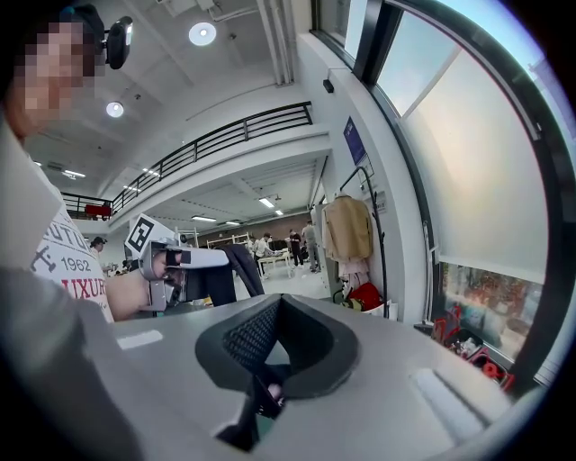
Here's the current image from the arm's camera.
Which object lies further away from the lens, point <365, 157> or point <179, 257>? point <365, 157>
how far is it point <365, 157> to point <286, 212>
[feet] 16.1 ft
I'd like the distance from the camera to point <306, 110>. [feet] 7.4 ft
Can you tell me whether point <286, 212> or point <184, 149> is closer to the camera? point <184, 149>
Which is closer to where the photo was taken from, point <281, 234> or point <412, 211>? point <412, 211>
